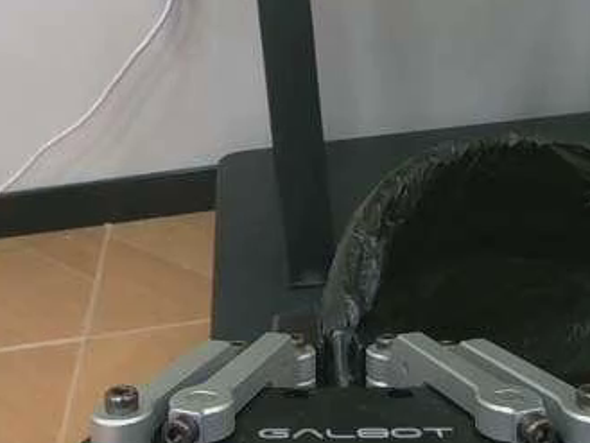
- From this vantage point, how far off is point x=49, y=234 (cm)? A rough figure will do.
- Close to 90cm.
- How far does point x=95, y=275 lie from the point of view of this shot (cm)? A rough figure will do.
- Roughly 81cm from the viewpoint.
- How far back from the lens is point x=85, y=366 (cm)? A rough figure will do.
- 68cm.
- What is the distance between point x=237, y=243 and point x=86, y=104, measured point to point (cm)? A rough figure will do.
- ~30cm
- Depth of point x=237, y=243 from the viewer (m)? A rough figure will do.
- 0.68m, roughly.
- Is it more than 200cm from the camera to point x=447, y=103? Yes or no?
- No.
